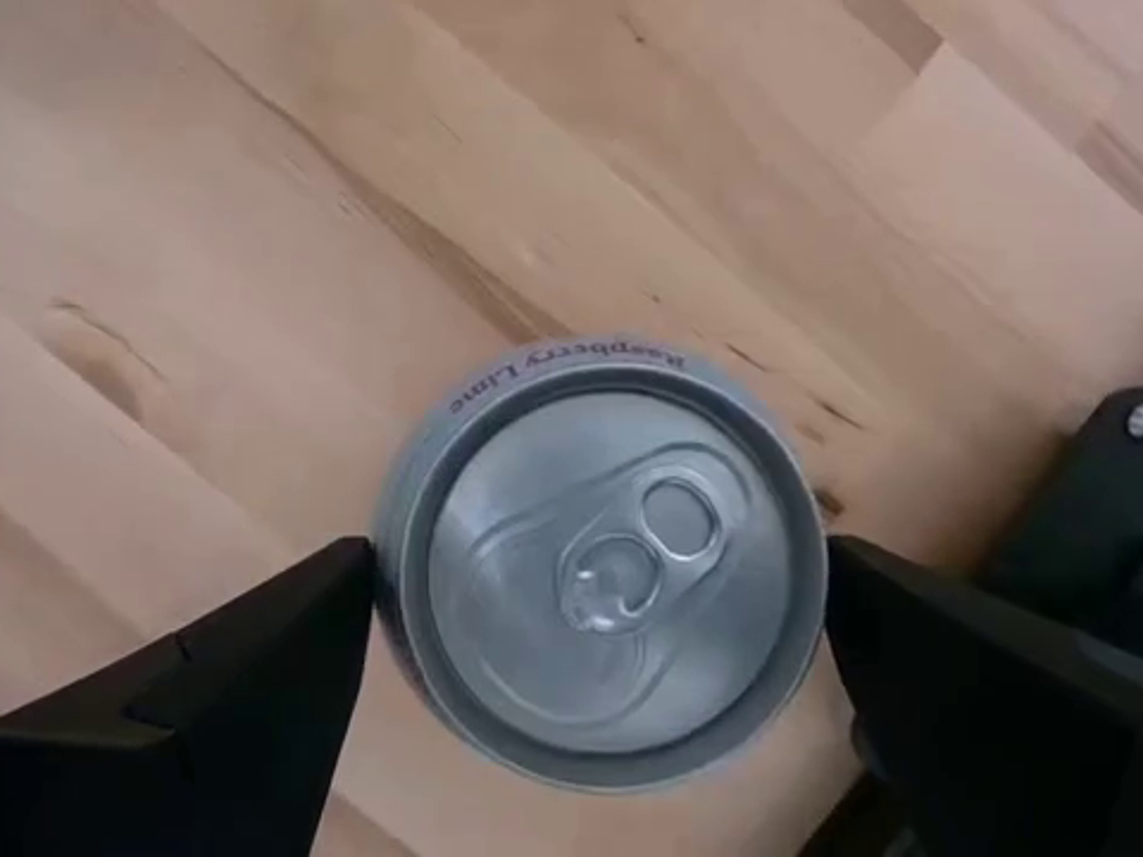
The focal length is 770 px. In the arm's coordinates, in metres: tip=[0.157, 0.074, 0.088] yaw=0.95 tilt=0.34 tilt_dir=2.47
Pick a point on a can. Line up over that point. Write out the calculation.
Can: at (598, 536)
Where the gripper would land: (604, 565)
Gap right in the picture ≈ -0.002 m
Gap up in the picture ≈ 0.006 m
Picture right, in the arm's axes = (cos(yaw), sin(yaw)) = (cos(0.95), sin(0.95)) = (0.582, 0.813)
Picture up, in the arm's axes = (-sin(yaw), cos(yaw)) = (-0.813, 0.582)
Move = gap right · picture right + gap up · picture up = -0.002 · (0.582, 0.813) + 0.006 · (-0.813, 0.582) = (-0.006, 0.002) m
Goal = tip + move = (0.157, 0.074) + (-0.006, 0.002) = (0.151, 0.076) m
Length of the move = √((-0.006)² + 0.002²) = 0.006 m
Lined up already (within 0.02 m)? 0.006 < 0.02, so yes
